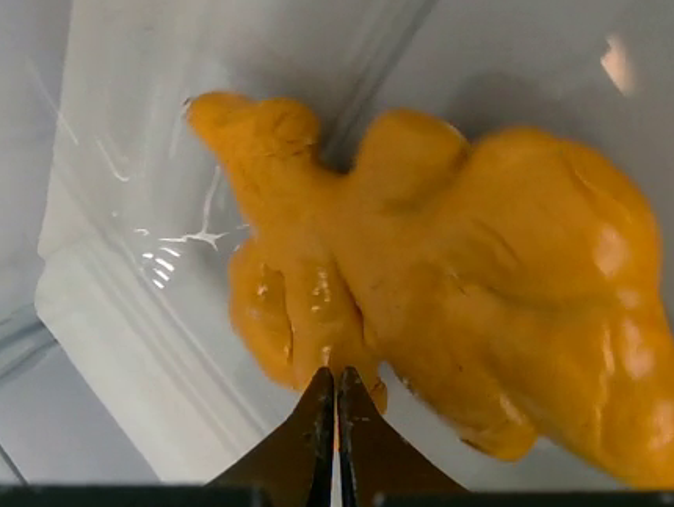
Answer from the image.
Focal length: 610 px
- Tell me how far into the scene the surface at (50, 80) sits, measured from the camera. Report lengths in mm. A rough figure will do. Say it as you would aloud.
- Two hundred forty-five millimetres
- Give an estimate of the distance between the surface at (442, 432) and the surface at (50, 80). Report lengths in mm. A rough figure will do. Say it as you would aloud.
- One hundred ninety-nine millimetres
- Of the two, the surface at (391, 46) and the surface at (442, 432), which is closest to the camera?
- The surface at (391, 46)
- Give me the range from the camera to the surface at (303, 335). Report lengths in mm. A rough figure will do. Say it as you would aloud.
- One hundred fifty-four millimetres
- Where along the depth axis is the surface at (436, 270), counting from the camera (mm)? A rough figure will do. Say it as you would aloud.
- One hundred twenty-five millimetres
- I'm wondering how far the surface at (436, 270) is from the surface at (391, 46). Report lengths in mm. A rough figure will do. Say it as you would aloud.
- Fifty-one millimetres
- Is the surface at (240, 10) nearer the camera than the surface at (587, 386) is? (Y/N)
- N
